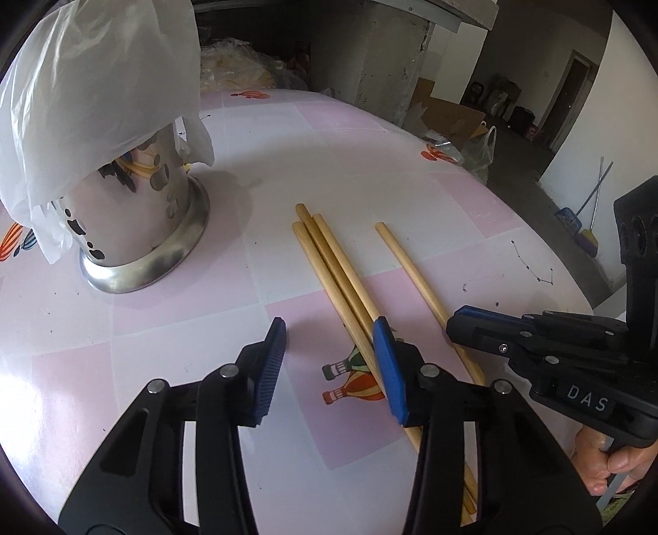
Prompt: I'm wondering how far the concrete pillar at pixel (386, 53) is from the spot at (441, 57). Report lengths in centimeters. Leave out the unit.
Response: 88.7

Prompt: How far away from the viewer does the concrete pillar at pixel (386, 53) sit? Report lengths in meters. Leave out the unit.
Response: 0.314

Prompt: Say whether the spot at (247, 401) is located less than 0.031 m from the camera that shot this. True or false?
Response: False.

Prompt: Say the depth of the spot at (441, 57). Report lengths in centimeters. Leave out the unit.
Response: 80.9

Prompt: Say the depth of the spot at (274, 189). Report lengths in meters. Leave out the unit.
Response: 0.193

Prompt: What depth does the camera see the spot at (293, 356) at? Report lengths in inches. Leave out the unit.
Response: 4.8

